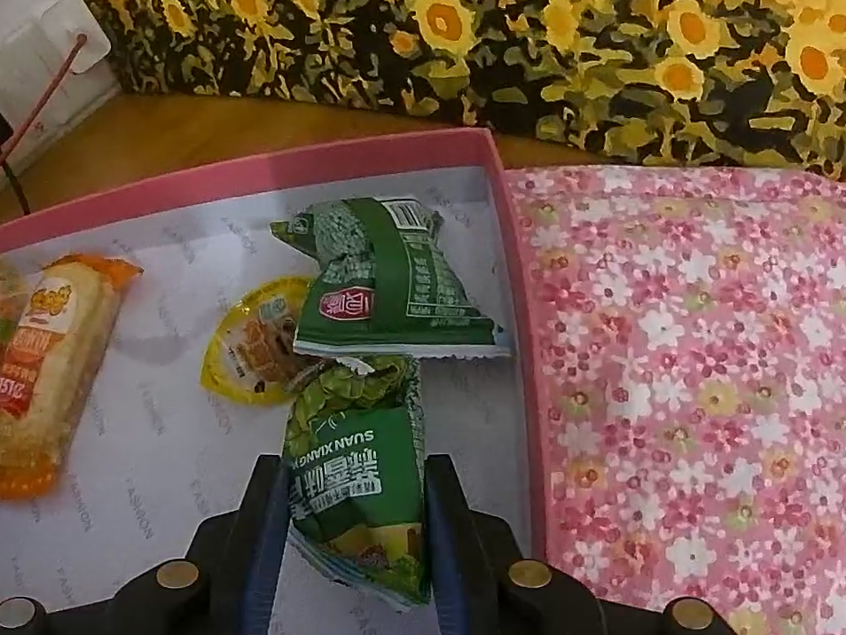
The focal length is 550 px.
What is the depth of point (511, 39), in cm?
19.6
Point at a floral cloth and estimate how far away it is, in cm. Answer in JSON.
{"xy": [807, 386], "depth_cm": 12.6}
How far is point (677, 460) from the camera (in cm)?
13.1
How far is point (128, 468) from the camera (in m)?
0.169
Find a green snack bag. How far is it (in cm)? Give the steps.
Position in the image: (354, 446)
Opposite edges: (351, 370), (357, 585)
Size in the image = √((357 − 351)² + (585 − 370)²) = 215 px
Physical size ≈ 4.7 cm
Depth = focal length × physical size / size in the image = 550 × 4.7 / 215 = 12.0 cm
